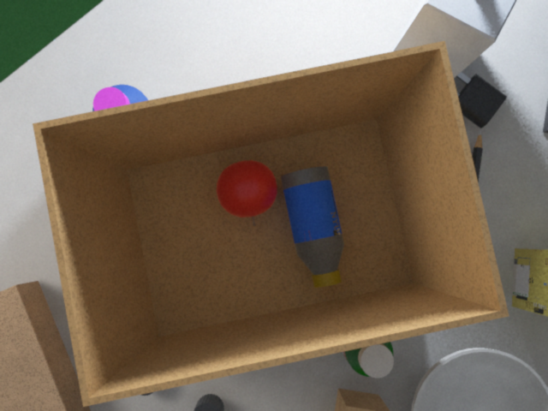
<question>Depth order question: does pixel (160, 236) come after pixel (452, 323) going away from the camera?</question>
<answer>yes</answer>
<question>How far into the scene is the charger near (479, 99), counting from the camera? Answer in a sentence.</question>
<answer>It's 56.4 cm away.</answer>
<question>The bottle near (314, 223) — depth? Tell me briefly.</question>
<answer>Estimated at 51.9 cm.</answer>
